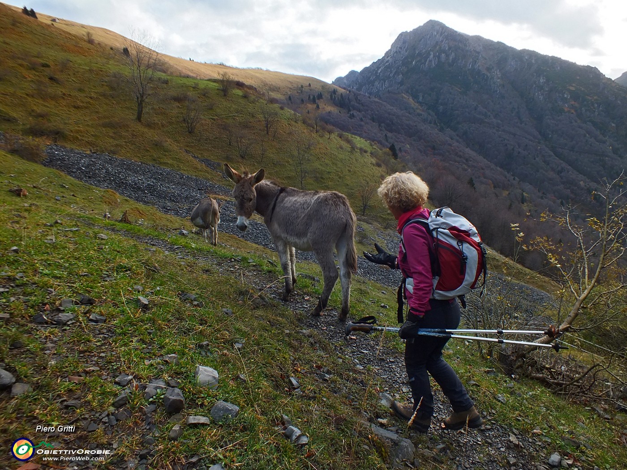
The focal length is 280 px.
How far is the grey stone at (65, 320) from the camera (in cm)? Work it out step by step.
Edges: (53, 318), (73, 318)
Actual size ~ 22.4 cm
Size in the image = 73 - 53 = 20 px
Depth = focal length * actual size / size in the image = 280 * 22.4 / 20 = 313.6 cm
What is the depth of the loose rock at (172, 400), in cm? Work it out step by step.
Edges: (174, 387), (174, 413)
Actual size ~ 23.6 cm
Size in the image = 413 - 387 = 26 px
Depth = focal length * actual size / size in the image = 280 * 23.6 / 26 = 254.2 cm
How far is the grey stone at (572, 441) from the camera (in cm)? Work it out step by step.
Edges: (561, 438), (581, 445)
Actual size ~ 30.5 cm
Size in the image = sqrt((581 - 561)**2 + (445 - 438)**2) = 21 px
Depth = focal length * actual size / size in the image = 280 * 30.5 / 21 = 406.7 cm
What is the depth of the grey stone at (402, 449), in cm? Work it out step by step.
Edges: (390, 449), (415, 449)
Actual size ~ 28.9 cm
Size in the image = 415 - 390 = 25 px
Depth = focal length * actual size / size in the image = 280 * 28.9 / 25 = 323.7 cm
